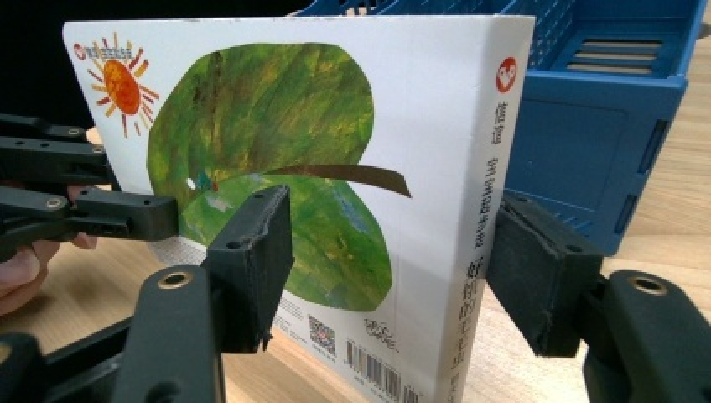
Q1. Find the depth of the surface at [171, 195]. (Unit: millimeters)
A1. 172mm

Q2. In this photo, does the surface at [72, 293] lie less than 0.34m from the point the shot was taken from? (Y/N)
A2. Y

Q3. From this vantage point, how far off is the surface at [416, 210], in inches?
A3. 3in

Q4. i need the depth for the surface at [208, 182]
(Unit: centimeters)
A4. 15cm

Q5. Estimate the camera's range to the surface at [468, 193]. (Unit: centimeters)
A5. 7cm

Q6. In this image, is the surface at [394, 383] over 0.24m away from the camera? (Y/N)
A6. N

